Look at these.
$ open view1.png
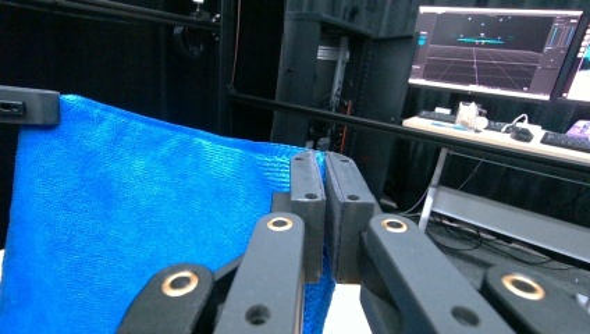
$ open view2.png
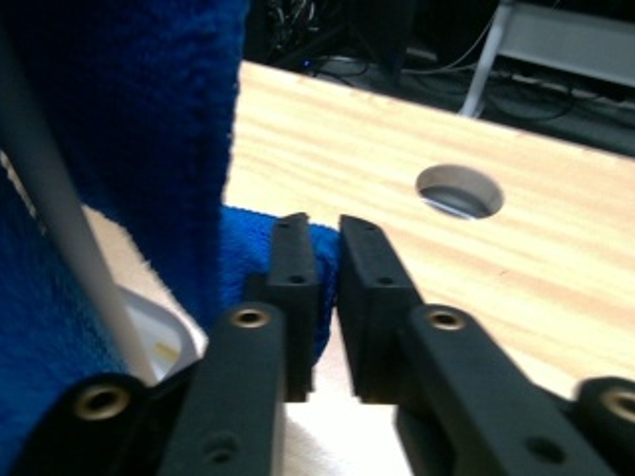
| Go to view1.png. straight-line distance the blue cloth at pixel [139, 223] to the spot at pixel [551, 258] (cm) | 214 |
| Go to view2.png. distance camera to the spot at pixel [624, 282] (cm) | 22 |
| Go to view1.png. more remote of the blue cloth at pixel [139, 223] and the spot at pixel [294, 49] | spot at pixel [294, 49] |
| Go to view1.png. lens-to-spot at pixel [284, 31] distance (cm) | 153 |
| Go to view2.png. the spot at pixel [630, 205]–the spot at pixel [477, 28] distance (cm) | 159 |
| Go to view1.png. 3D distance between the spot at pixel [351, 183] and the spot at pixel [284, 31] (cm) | 160 |
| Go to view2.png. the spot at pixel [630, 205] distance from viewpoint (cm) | 26 |
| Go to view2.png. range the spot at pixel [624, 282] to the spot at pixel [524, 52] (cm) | 133 |
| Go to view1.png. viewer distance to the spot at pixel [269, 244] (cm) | 6 |
